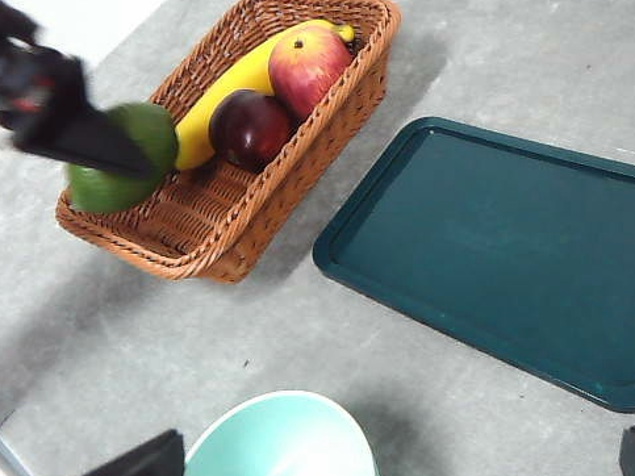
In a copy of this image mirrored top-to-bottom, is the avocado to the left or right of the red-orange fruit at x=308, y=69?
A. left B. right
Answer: A
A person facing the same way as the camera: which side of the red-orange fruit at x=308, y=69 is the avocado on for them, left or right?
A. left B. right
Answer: A
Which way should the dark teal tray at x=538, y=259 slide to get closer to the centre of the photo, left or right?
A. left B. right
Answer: A
